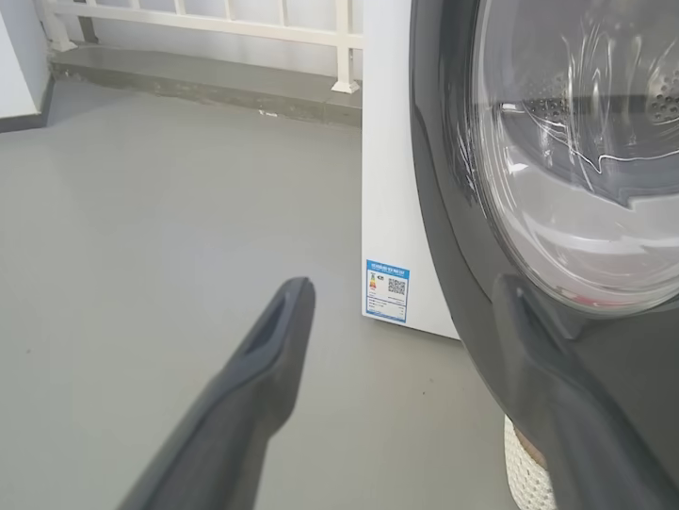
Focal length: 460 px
Operator: Find the depth of the small blue label at (385,292).
Robot: 27.1 in
Operator: Tell which is farther away: the spot at (317,238) or the spot at (117,336).
Robot: the spot at (317,238)
Operator: How far away from the viewer does the spot at (324,439) sit?
Robot: 22.0 in
Operator: Need depth of the spot at (185,225) from the camera.
Robot: 34.7 in
Operator: What's the z-distance of the spot at (490,418) from the camera?
Robot: 22.8 in
Operator: What's the distance from my viewpoint to the spot at (531,502)?
Robot: 18.8 in
